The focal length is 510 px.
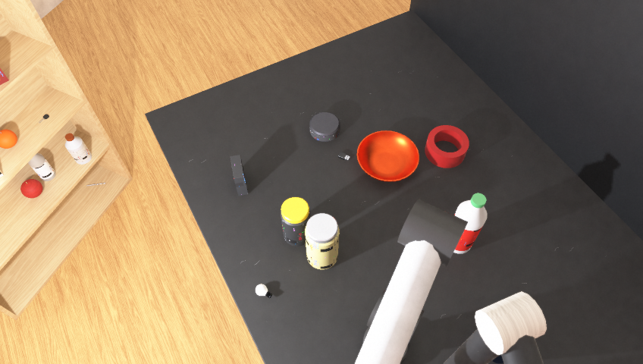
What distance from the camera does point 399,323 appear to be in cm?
72.3

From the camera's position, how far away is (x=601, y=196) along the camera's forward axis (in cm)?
130.9

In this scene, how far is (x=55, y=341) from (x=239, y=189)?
1.189 metres

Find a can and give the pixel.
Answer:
(324,127)

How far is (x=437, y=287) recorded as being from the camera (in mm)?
1186

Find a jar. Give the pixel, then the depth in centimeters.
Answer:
(295, 220), 113.7 centimeters

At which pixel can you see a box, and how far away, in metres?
(239, 175), 1.259 metres

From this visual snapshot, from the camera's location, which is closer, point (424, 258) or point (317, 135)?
point (424, 258)

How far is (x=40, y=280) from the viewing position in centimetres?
206.1

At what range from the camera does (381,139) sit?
1.397 meters

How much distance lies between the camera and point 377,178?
130.4 cm

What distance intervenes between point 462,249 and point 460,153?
0.267 metres

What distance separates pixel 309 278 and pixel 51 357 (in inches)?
50.77

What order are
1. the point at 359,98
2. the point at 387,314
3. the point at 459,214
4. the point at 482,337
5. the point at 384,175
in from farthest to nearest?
the point at 359,98 > the point at 384,175 > the point at 459,214 > the point at 387,314 > the point at 482,337

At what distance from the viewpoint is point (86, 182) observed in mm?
2318

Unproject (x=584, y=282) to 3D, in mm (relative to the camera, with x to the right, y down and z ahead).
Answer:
(617, 235, 1192)

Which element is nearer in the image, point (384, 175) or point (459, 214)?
point (459, 214)

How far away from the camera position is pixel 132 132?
2.493 metres

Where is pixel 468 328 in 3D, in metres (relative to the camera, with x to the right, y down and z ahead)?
(0.328, 0.327, 1.134)

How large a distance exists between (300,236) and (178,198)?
1.242 meters
